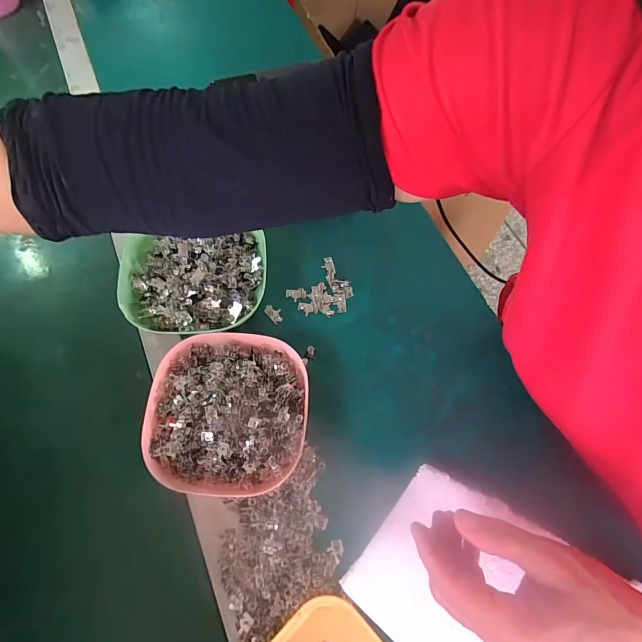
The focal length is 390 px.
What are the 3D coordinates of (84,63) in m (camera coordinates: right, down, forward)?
(-0.310, -0.338, 0.506)

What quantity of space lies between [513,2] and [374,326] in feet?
0.918

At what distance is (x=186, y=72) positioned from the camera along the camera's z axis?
658 mm

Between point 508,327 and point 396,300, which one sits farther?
point 396,300

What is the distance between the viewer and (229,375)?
0.344 meters

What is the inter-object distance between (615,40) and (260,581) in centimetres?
37.2

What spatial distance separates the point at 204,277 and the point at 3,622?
0.316 meters

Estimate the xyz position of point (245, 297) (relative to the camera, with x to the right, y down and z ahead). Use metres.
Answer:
(-0.076, -0.023, 0.388)

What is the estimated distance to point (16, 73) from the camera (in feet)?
1.742

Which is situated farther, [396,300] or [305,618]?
[396,300]

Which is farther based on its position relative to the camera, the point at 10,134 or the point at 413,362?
the point at 413,362

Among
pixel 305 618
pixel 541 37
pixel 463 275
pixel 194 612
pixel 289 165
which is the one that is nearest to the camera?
pixel 541 37

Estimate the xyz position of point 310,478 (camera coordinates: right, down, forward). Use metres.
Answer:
(-0.009, 0.137, 0.335)

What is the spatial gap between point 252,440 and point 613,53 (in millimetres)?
311

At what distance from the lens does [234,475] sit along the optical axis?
320 millimetres

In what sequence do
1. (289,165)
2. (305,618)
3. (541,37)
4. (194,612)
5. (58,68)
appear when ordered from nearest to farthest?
(541,37), (289,165), (305,618), (194,612), (58,68)

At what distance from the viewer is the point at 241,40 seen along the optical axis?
2.047 ft

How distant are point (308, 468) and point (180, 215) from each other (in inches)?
9.18

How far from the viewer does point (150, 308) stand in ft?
1.236

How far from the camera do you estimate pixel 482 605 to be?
0.212 meters

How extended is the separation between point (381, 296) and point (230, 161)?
9.65 inches

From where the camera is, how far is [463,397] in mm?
363

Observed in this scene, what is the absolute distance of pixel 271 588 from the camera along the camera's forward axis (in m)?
0.299
